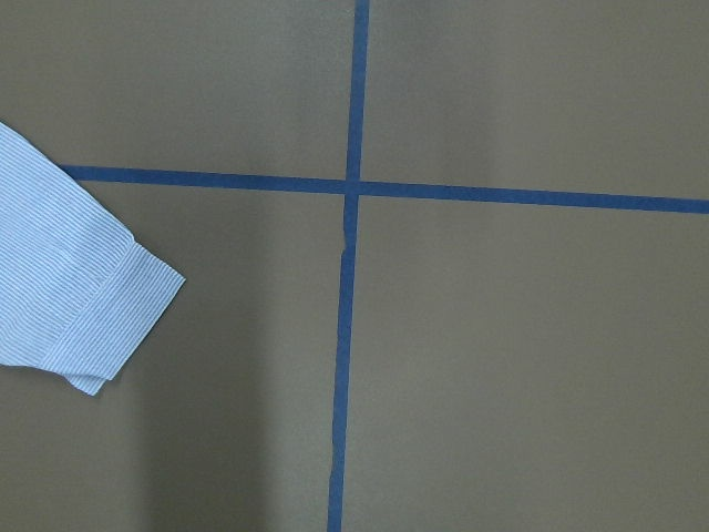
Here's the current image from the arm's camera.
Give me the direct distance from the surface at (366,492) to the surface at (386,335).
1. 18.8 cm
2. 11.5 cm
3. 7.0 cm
2
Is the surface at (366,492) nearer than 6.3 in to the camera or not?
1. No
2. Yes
1
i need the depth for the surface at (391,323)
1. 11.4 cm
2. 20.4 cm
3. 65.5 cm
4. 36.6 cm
4
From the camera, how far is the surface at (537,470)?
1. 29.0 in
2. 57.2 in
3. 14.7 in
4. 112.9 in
3
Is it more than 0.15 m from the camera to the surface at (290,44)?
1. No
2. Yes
2
